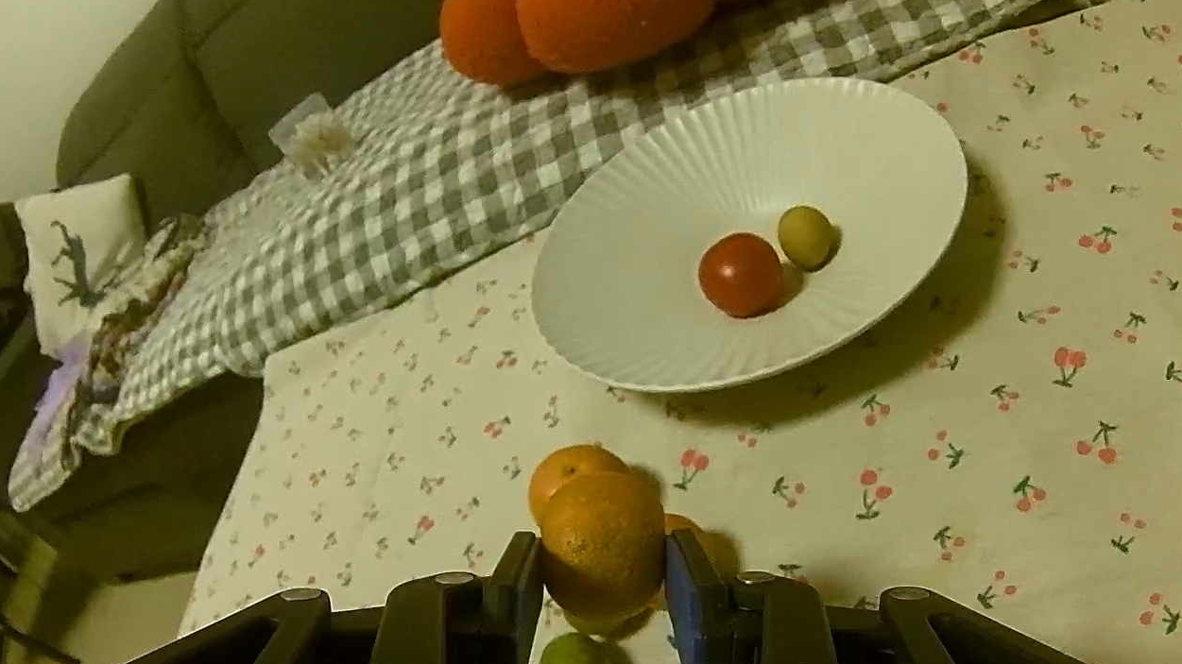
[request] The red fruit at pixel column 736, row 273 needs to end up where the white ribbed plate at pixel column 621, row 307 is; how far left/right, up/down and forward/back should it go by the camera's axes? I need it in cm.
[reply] 4.7 to the left, then 1.1 down, then 3.7 forward
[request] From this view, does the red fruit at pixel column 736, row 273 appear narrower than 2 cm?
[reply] no
